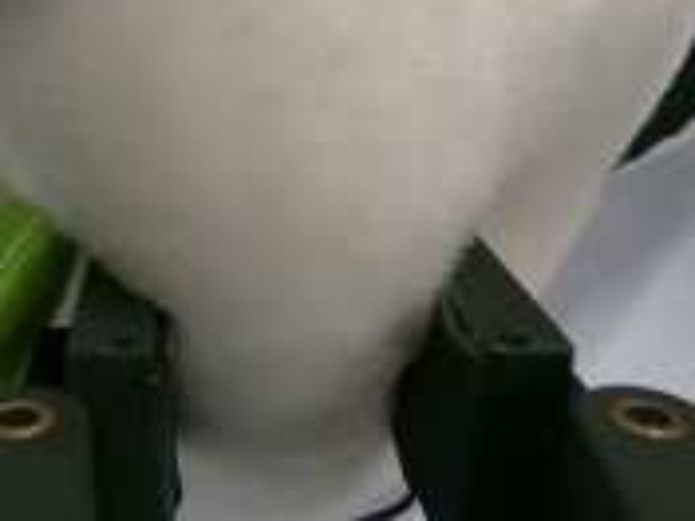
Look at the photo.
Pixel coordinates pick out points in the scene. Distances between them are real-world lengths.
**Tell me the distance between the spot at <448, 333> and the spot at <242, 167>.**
roughly 2.6 centimetres

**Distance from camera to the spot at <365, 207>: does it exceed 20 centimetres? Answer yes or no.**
no

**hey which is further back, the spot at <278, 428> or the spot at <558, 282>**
the spot at <558, 282>

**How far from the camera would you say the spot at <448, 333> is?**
roughly 8.5 centimetres

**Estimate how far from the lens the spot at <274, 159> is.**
roughly 7.6 centimetres

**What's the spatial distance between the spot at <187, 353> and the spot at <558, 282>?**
roughly 15.9 centimetres

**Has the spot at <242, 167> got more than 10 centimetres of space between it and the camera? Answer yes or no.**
no

